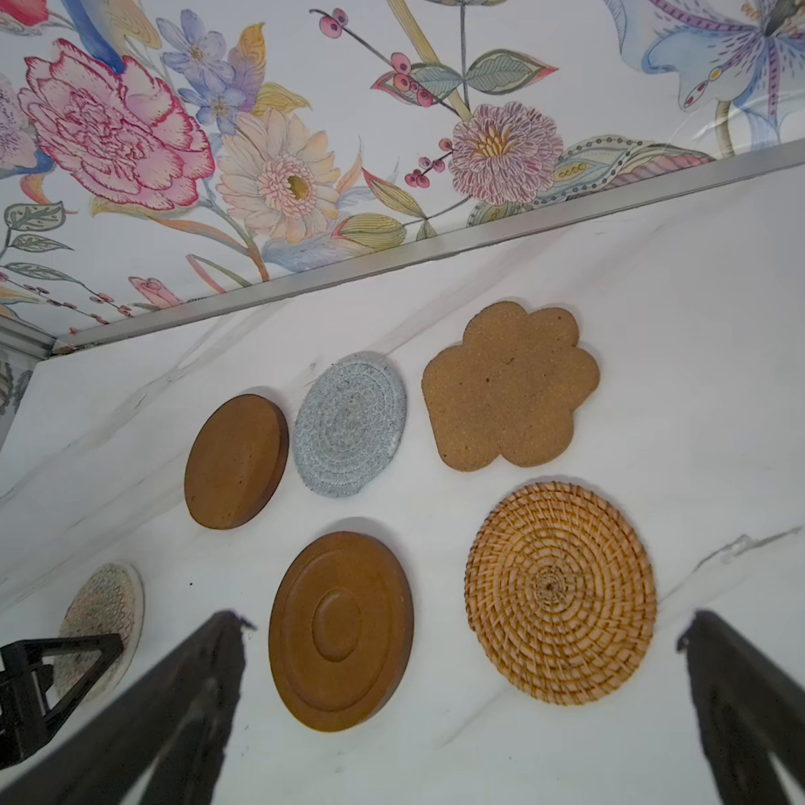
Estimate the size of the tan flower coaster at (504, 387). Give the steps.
Physical size ≈ 12.0 cm
Edge pixels: (427, 407), (596, 363)
Size in pixels = √((596 - 427)² + (407 - 363)²) = 175 px
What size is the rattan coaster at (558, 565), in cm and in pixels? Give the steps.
Physical size ≈ 10.5 cm
Edge pixels: (479, 641), (641, 546)
Size in pixels = √((641 - 479)² + (641 - 546)²) = 188 px
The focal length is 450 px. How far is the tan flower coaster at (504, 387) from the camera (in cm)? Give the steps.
Depth = focal length · physical size / size in pixels = 450 · 12.0 / 175 = 30.9 cm
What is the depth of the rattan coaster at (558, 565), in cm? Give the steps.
Depth = focal length · physical size / size in pixels = 450 · 10.5 / 188 = 25.1 cm
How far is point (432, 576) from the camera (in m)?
0.289
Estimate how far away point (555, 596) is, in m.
0.250
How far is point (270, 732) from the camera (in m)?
0.296
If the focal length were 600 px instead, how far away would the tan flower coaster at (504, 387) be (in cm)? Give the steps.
Depth = focal length · physical size / size in pixels = 600 · 12.0 / 175 = 41.1 cm
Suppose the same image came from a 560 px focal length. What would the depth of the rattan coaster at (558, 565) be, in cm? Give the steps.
Depth = focal length · physical size / size in pixels = 560 · 10.5 / 188 = 31.3 cm
